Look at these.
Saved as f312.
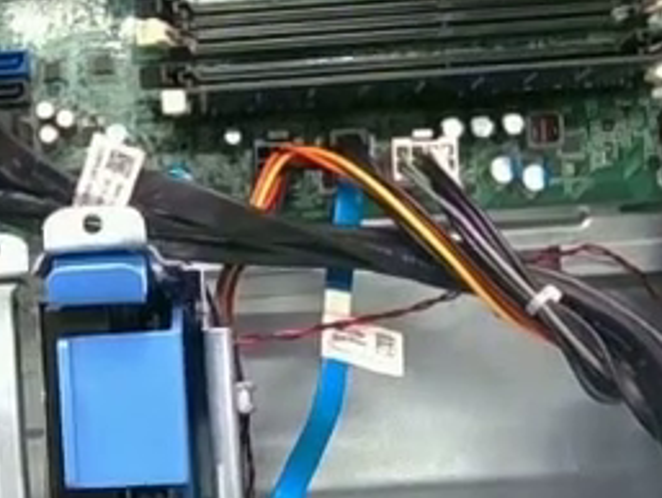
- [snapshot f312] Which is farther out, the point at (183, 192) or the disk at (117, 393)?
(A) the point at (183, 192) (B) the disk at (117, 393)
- (A) the point at (183, 192)
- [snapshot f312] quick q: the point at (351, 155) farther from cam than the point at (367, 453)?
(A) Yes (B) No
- (B) No
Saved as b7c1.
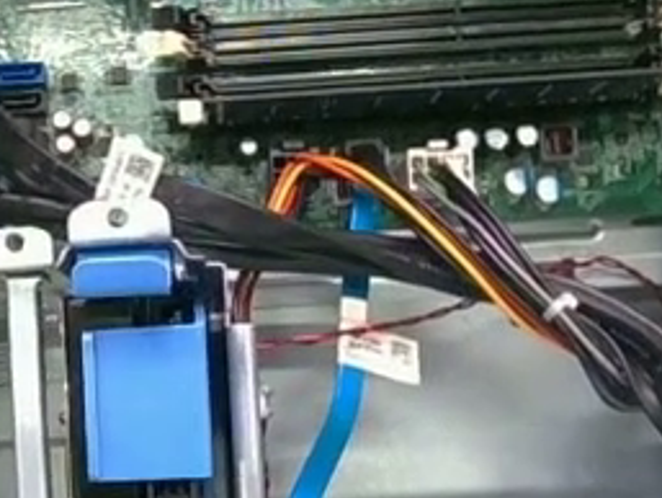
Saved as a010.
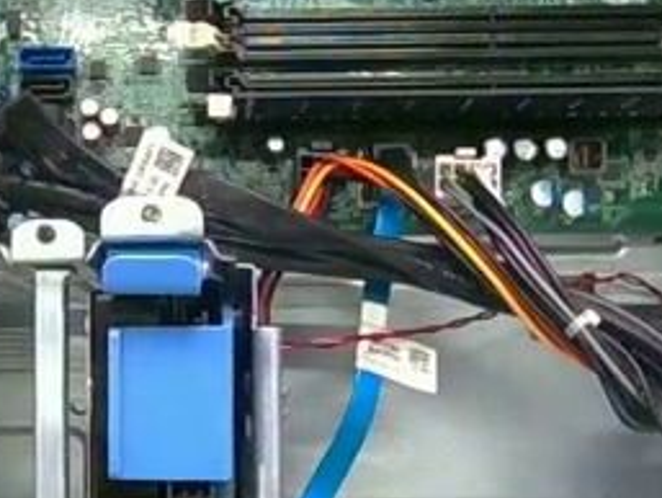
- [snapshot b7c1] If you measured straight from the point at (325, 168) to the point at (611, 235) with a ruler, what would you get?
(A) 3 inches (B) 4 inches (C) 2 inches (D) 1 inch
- (B) 4 inches
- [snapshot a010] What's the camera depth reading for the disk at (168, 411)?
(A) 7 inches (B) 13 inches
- (A) 7 inches
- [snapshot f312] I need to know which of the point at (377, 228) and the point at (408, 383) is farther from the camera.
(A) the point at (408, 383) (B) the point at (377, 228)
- (A) the point at (408, 383)
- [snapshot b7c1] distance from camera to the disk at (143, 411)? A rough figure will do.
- 7 inches.
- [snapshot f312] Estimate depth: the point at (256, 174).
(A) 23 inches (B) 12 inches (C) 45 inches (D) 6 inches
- (B) 12 inches
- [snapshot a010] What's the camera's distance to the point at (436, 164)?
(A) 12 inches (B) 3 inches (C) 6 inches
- (A) 12 inches
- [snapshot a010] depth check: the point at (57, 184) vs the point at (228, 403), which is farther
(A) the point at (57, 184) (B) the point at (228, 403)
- (A) the point at (57, 184)
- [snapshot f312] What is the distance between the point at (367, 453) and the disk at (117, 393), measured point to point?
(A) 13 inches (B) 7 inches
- (B) 7 inches
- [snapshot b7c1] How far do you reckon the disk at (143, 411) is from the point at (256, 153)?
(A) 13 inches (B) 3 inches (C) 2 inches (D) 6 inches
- (D) 6 inches
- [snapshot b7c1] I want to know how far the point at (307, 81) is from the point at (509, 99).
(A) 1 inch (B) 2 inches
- (B) 2 inches
